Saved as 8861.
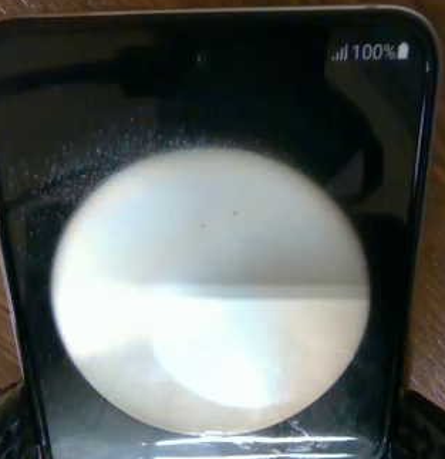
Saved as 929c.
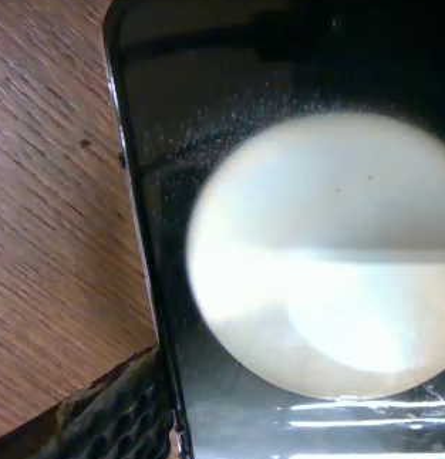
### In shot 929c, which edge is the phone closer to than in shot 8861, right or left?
right

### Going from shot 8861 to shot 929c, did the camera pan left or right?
left

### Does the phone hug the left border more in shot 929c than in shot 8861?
no

